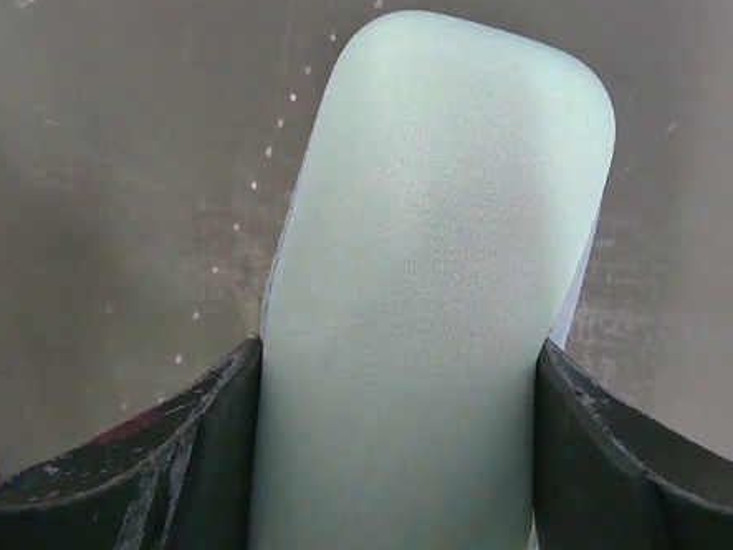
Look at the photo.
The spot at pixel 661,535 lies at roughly 7.7 cm from the camera.
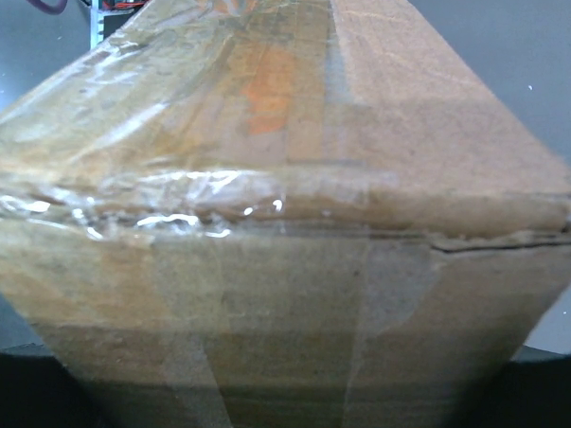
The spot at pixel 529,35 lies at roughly 33.4 cm from the camera.
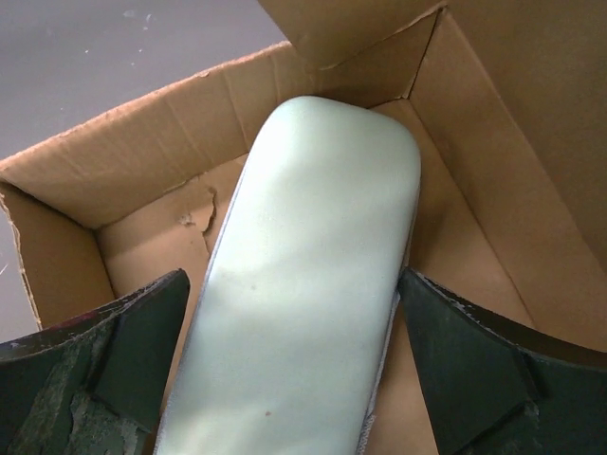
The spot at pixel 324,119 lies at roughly 14.9 cm from the camera.
